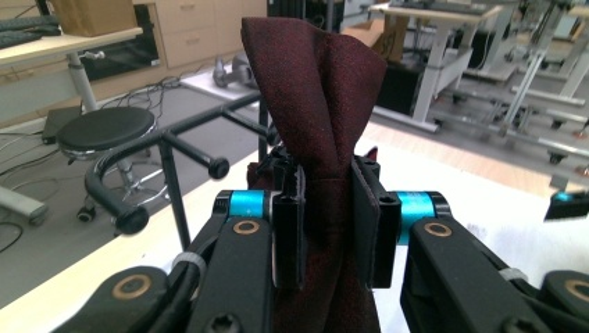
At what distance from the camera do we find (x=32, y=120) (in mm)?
1964

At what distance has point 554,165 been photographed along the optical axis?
1.669 m

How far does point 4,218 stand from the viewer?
1.250 metres

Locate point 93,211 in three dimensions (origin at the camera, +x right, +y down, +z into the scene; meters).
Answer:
(-0.832, 0.187, 1.239)

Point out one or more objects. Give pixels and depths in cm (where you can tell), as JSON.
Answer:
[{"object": "dark red bow tie", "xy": [316, 89]}, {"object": "black rack", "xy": [174, 142], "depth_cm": 17.4}]

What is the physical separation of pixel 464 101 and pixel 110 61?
2736mm

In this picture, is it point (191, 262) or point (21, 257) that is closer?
point (191, 262)

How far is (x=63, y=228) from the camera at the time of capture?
1211mm

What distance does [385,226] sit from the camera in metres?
0.074

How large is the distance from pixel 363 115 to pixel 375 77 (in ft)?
0.058

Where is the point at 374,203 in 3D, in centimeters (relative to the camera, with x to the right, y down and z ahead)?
(2.0, 0.9, 7.5)

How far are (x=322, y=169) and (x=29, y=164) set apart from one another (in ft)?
6.669

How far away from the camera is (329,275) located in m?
0.089

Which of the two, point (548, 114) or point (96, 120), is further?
point (548, 114)

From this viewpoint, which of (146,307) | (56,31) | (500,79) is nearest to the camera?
(146,307)

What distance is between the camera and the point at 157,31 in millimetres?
2431

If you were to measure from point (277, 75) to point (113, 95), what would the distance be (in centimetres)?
270.8

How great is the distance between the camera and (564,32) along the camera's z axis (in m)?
3.014
